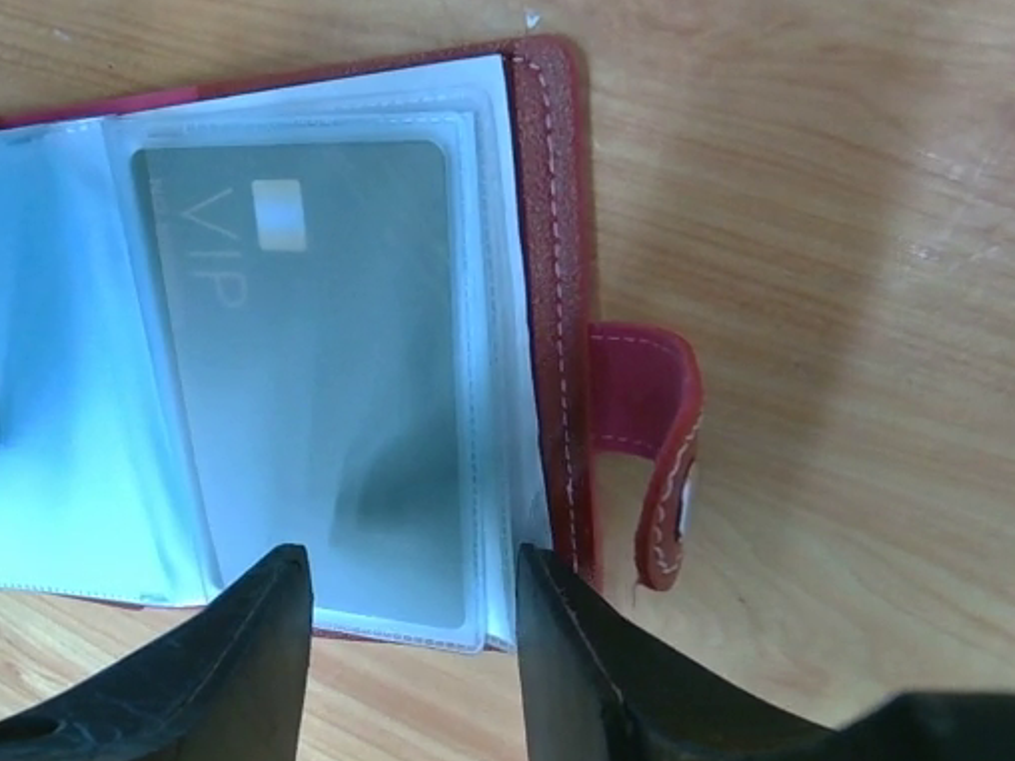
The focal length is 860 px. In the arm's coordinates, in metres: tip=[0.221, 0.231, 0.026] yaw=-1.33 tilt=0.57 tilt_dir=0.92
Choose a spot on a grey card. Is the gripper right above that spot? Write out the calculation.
Grey card: at (322, 348)
Going straight down, the gripper lands at: (387, 553)
Offset right in the picture ≈ -0.011 m
Offset up in the picture ≈ 0.037 m
Picture right, in the arm's axes = (cos(yaw), sin(yaw)) = (cos(-1.33), sin(-1.33)) = (0.238, -0.971)
Picture up, in the arm's axes = (-sin(yaw), cos(yaw)) = (0.971, 0.238)
Move = offset right * picture right + offset up * picture up = -0.011 * (0.238, -0.971) + 0.037 * (0.971, 0.238) = (0.033, 0.019) m
New position = tip + move = (0.221, 0.231) + (0.033, 0.019) = (0.254, 0.250) m
Length of the move = sqrt(0.033^2 + 0.019^2) = 0.038 m
Lined up (within 0.02 m)? 0.038 >= 0.02, so no
